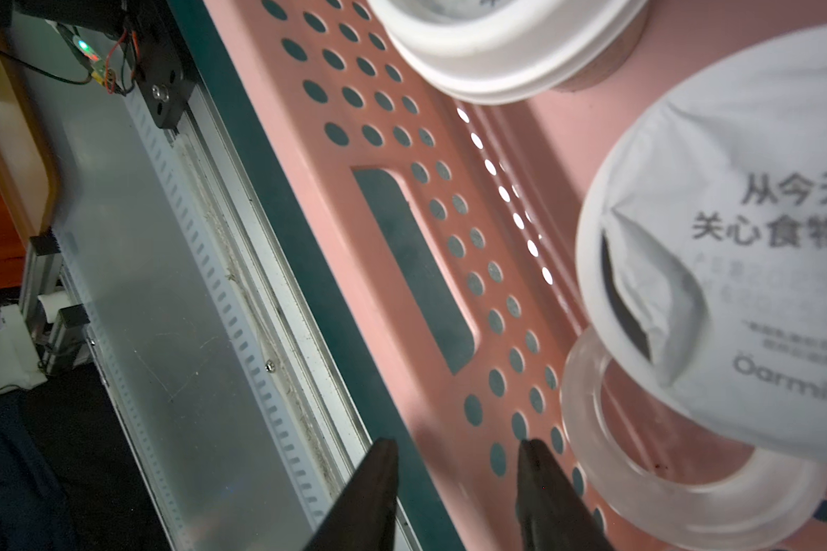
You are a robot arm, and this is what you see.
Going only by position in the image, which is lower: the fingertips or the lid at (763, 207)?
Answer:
the fingertips
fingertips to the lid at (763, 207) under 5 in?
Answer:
yes
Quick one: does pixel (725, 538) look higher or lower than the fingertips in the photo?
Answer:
lower
